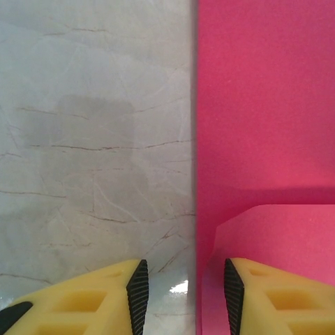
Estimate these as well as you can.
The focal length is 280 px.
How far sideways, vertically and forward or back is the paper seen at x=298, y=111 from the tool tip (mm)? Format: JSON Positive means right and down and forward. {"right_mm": 42, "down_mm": -47, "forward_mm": 31}
